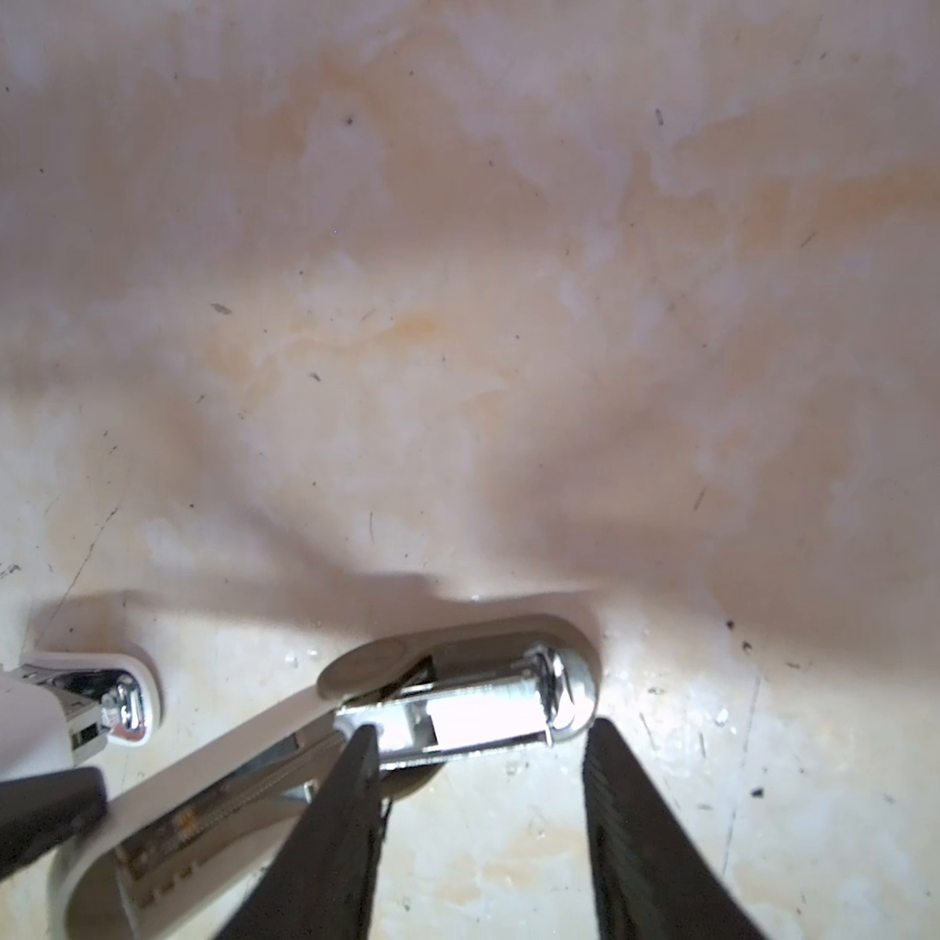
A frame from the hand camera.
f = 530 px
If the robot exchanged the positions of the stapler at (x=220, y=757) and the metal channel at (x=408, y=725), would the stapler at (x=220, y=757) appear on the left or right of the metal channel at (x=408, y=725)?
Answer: Right
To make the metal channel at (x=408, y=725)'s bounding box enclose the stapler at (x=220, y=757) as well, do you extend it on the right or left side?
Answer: Left
